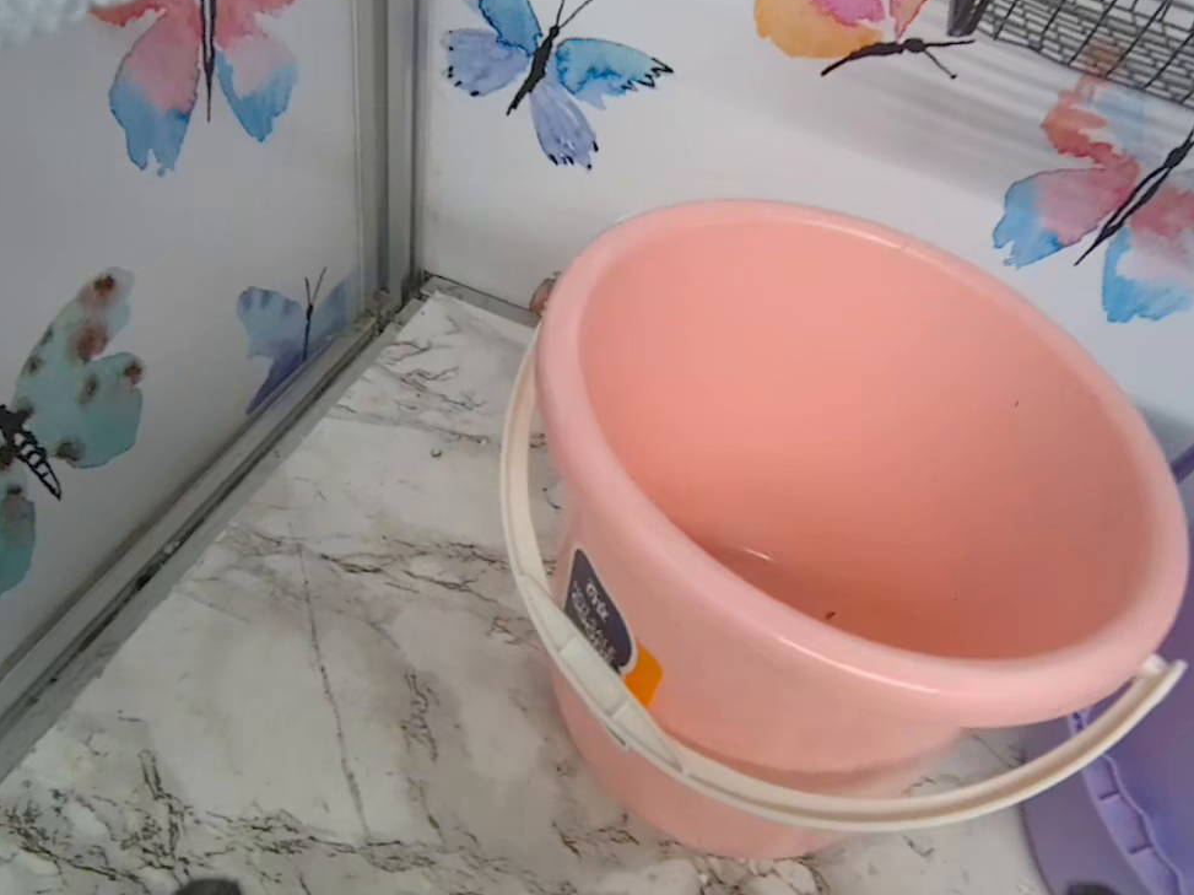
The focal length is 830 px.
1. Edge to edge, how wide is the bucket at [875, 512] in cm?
21.7 centimeters.
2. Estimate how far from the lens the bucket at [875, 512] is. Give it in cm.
38.2 centimeters.
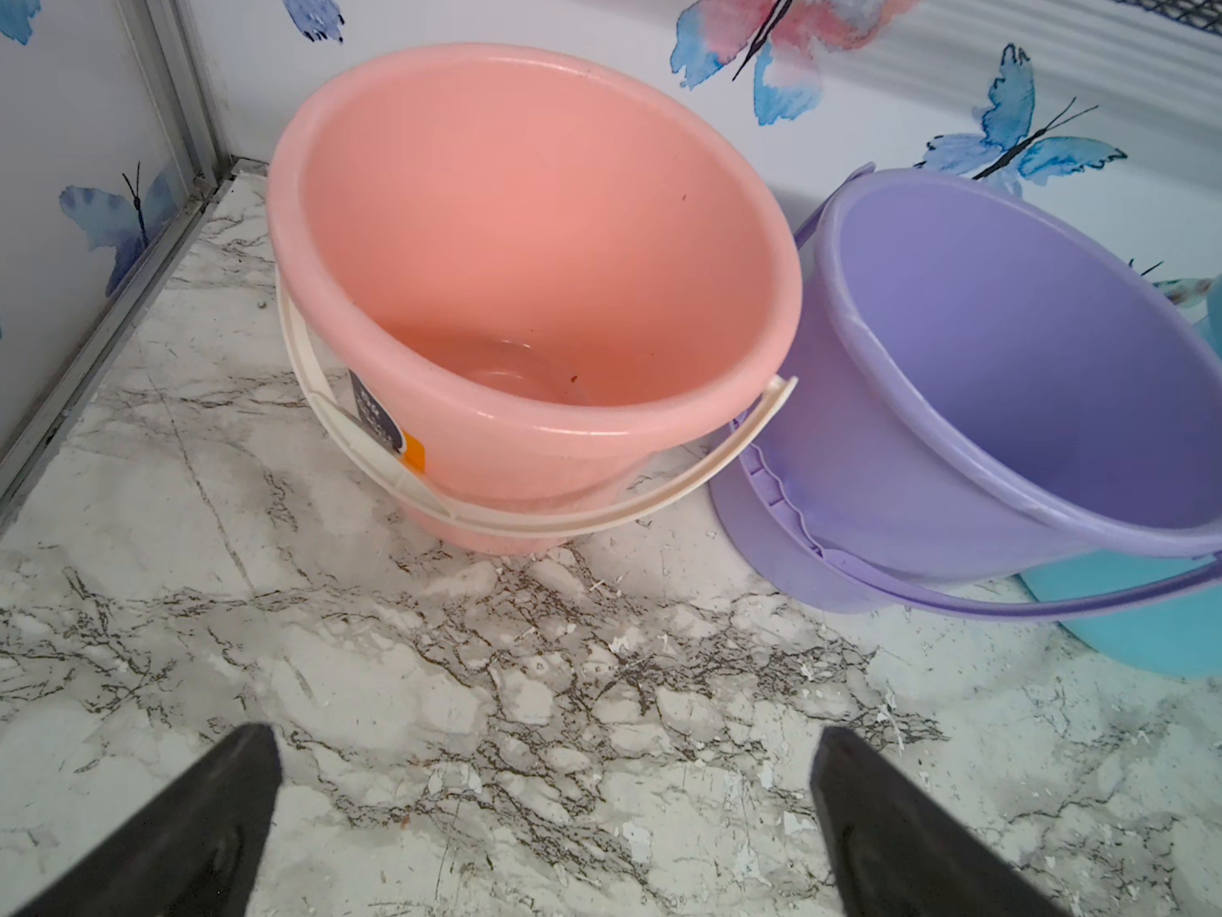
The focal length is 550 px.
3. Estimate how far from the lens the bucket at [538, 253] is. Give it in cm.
33.3 centimeters.
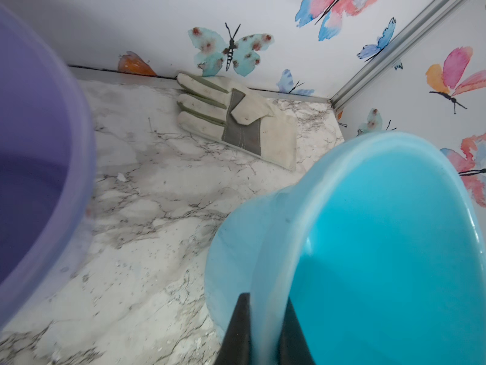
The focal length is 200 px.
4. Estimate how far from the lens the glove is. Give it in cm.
37.6 centimeters.
